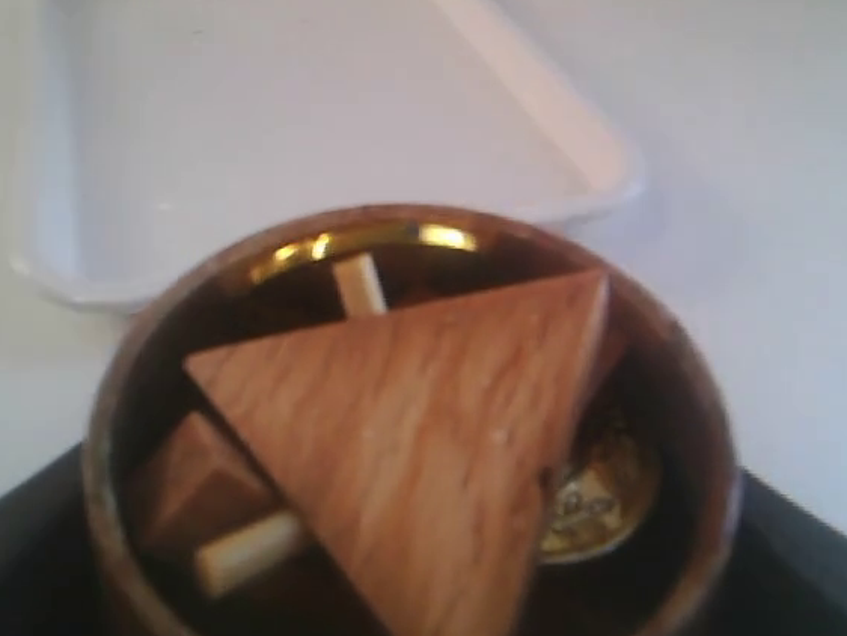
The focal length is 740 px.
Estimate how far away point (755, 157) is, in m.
0.259
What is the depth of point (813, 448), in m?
0.171
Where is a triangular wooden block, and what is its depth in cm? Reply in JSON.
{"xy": [413, 430], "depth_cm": 7.6}
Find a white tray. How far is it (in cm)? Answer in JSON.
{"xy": [216, 98], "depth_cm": 27.7}
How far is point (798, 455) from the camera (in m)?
0.170
